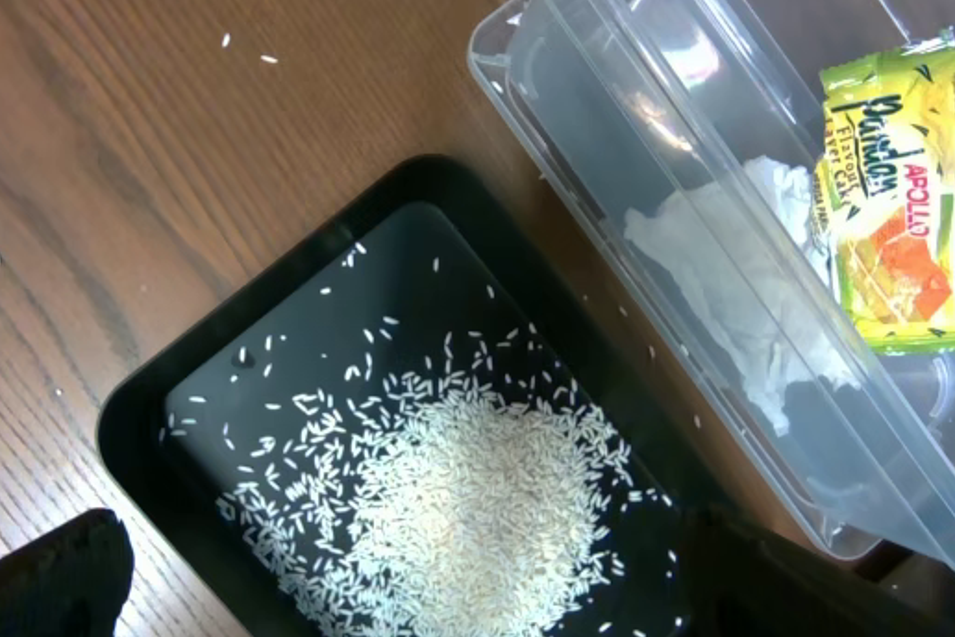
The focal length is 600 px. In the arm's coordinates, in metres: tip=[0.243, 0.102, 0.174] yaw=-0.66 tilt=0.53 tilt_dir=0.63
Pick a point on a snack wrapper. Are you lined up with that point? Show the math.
Snack wrapper: at (894, 174)
Going straight down, the gripper lands at: (332, 420)
Offset right in the picture ≈ 0.233 m
Offset up in the picture ≈ 0.109 m
Picture right, in the arm's axes = (cos(yaw), sin(yaw)) = (cos(-0.66), sin(-0.66)) = (0.790, -0.613)
Picture up, in the arm's axes = (-sin(yaw), cos(yaw)) = (0.613, 0.790)
Move = offset right × picture right + offset up × picture up = 0.233 × (0.790, -0.613) + 0.109 × (0.613, 0.790) = (0.251, -0.057) m
New position = tip + move = (0.243, 0.102) + (0.251, -0.057) = (0.494, 0.045) m
Length of the move = √(0.251² + (-0.057)²) = 0.257 m
Lined up (within 0.02 m)? 0.257 ≥ 0.02, so no
